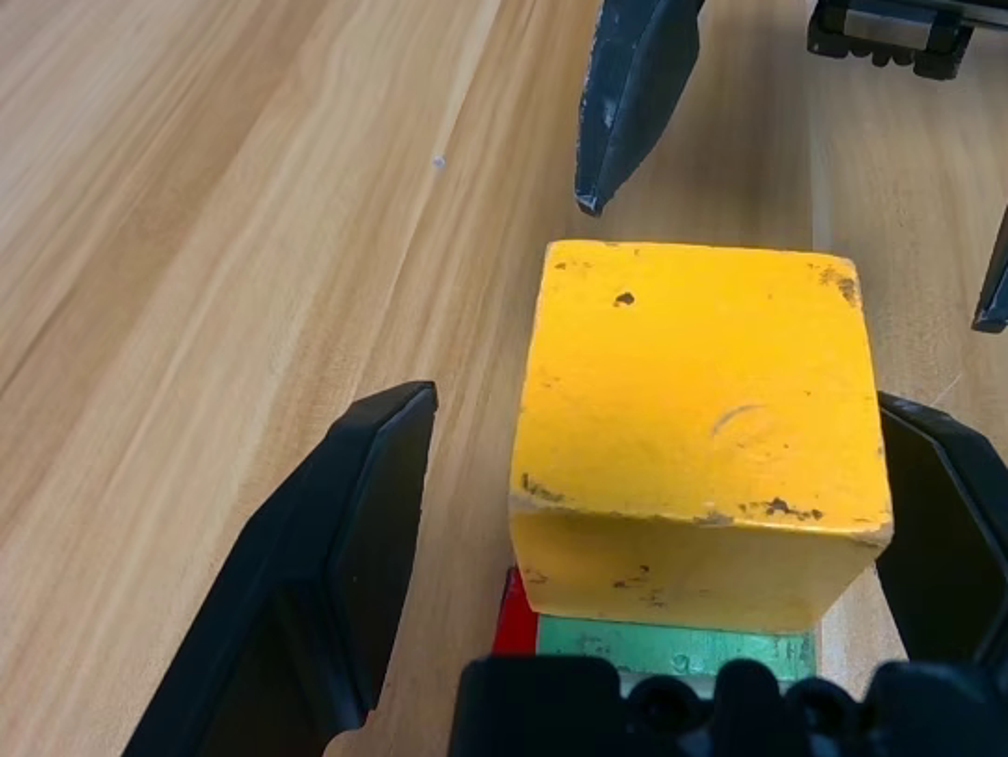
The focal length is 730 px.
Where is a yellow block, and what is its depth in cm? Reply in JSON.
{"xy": [696, 426], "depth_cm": 8.3}
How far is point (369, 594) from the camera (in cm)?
9.0
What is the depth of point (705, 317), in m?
0.092
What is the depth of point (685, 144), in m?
0.284
